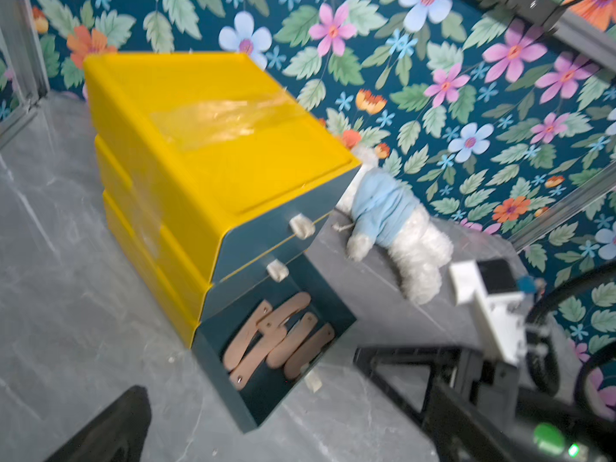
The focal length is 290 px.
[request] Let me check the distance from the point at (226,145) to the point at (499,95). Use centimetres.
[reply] 59.6 centimetres
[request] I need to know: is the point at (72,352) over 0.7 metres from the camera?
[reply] no
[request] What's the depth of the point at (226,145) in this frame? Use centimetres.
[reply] 23.9 centimetres
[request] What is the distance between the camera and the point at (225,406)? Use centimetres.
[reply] 32.5 centimetres
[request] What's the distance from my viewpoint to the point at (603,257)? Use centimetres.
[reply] 70.3 centimetres
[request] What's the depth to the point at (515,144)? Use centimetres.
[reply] 67.4 centimetres
